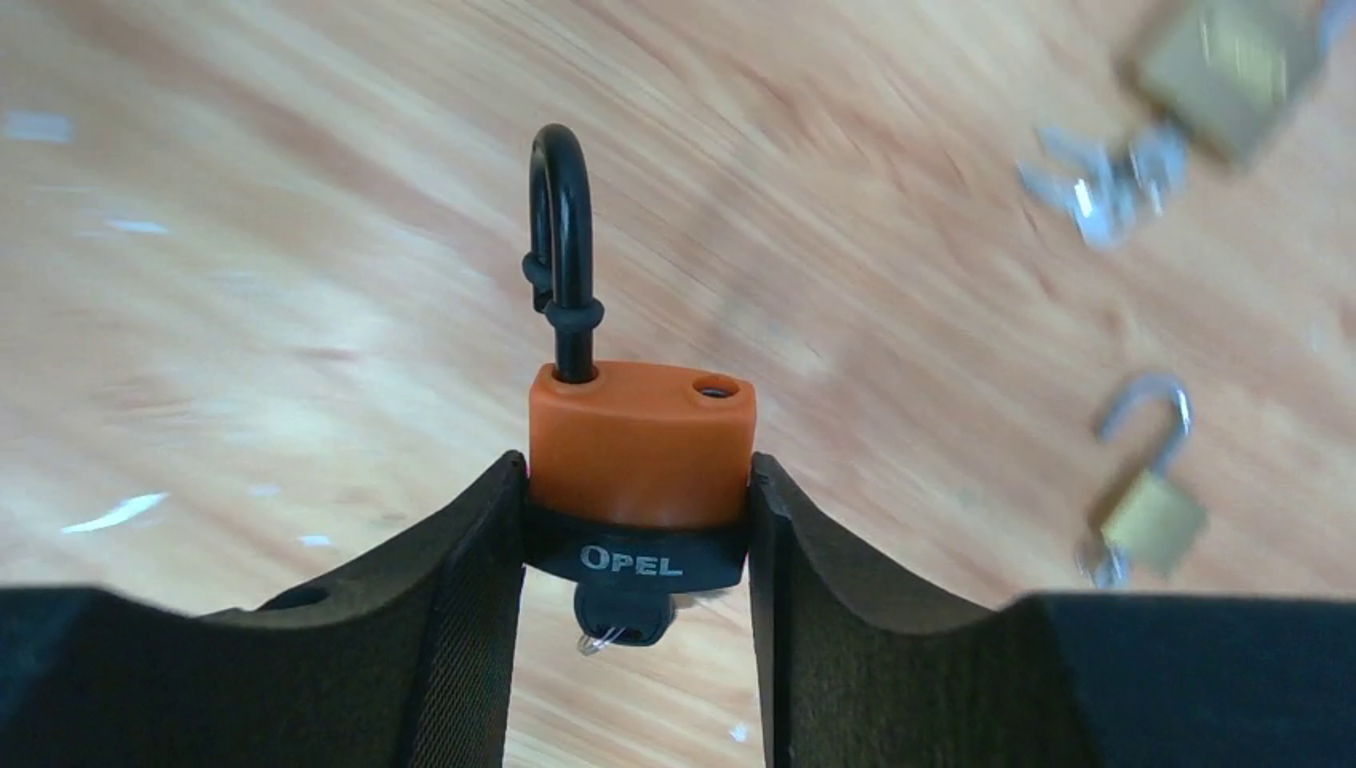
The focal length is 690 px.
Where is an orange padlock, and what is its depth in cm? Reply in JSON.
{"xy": [642, 424], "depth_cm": 12.0}
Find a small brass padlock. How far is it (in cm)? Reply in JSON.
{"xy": [1150, 528], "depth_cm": 27.6}
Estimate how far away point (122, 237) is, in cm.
23.8
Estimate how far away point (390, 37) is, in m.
0.231
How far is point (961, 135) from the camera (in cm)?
25.0
